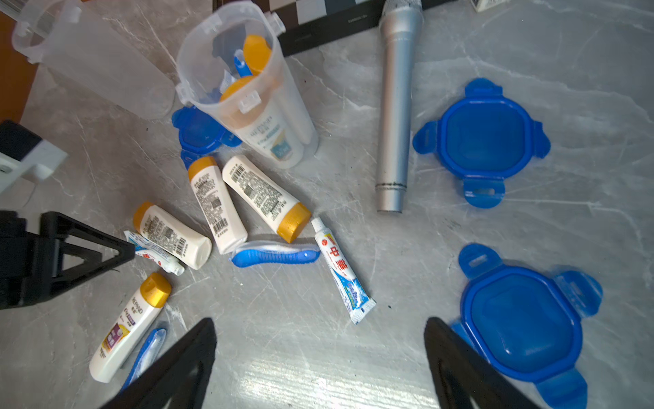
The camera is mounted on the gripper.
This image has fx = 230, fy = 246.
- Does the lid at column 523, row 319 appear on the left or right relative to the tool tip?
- Right
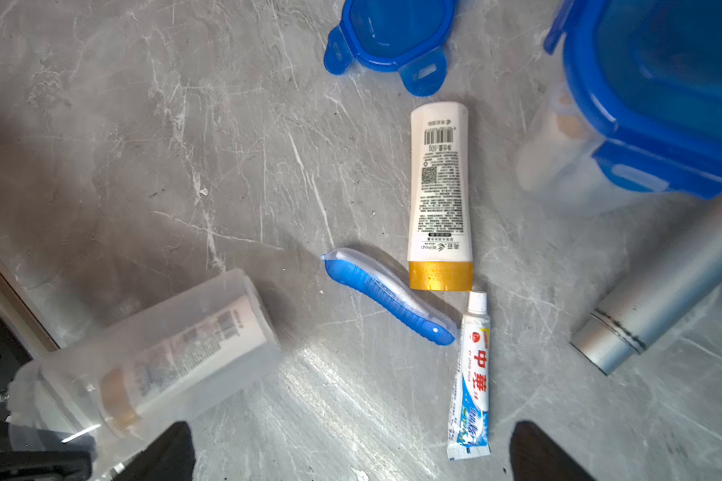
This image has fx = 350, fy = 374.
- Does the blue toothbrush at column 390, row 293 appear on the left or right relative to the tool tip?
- Right
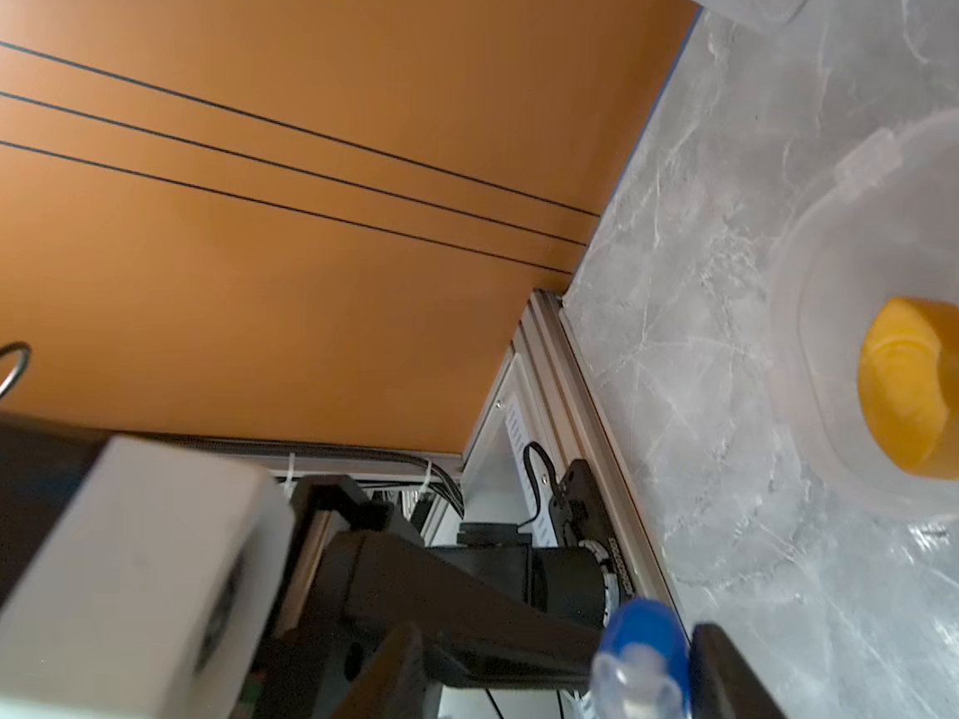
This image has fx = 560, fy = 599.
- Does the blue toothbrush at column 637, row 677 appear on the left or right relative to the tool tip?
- Right
